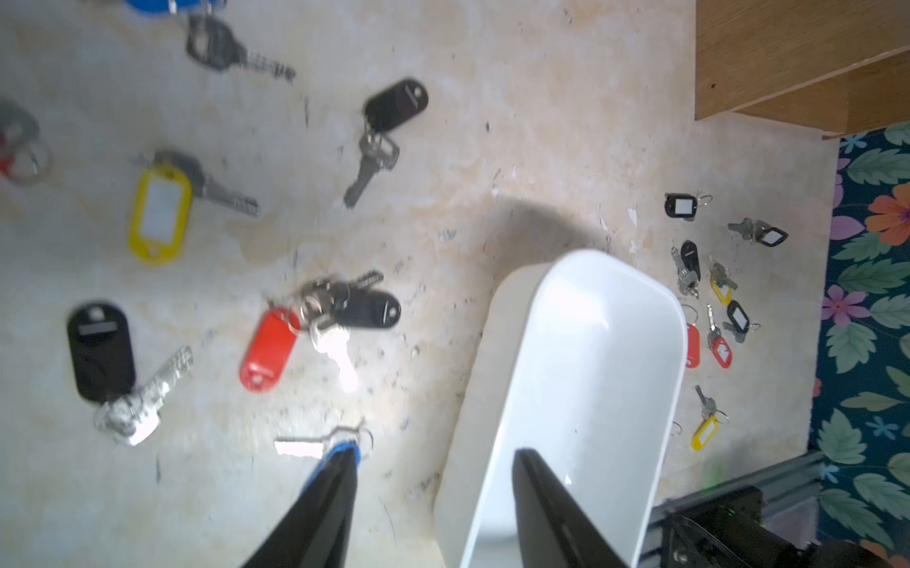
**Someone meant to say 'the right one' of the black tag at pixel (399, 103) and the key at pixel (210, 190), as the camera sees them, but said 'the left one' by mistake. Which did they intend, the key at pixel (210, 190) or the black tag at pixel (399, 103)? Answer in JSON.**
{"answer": "the black tag"}

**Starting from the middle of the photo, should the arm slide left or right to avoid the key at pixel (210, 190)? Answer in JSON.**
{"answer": "right"}

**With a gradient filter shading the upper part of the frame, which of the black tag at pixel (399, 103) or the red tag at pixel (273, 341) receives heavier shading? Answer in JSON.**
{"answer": "the black tag"}

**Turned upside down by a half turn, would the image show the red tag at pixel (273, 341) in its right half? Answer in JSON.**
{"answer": "yes"}

